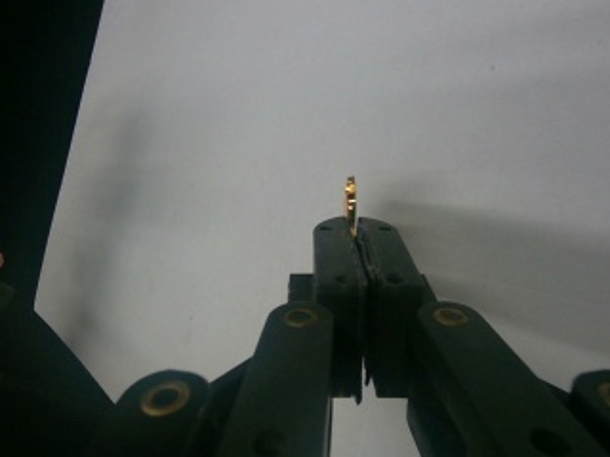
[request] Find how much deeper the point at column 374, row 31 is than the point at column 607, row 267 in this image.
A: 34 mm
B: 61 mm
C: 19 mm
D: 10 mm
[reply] B
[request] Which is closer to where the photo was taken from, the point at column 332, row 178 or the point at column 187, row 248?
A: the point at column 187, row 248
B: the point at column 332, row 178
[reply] B
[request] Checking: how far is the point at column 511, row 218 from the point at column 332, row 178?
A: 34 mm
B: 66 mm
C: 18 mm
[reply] B
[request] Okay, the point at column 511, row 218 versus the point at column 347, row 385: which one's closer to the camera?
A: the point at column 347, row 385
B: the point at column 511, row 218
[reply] A
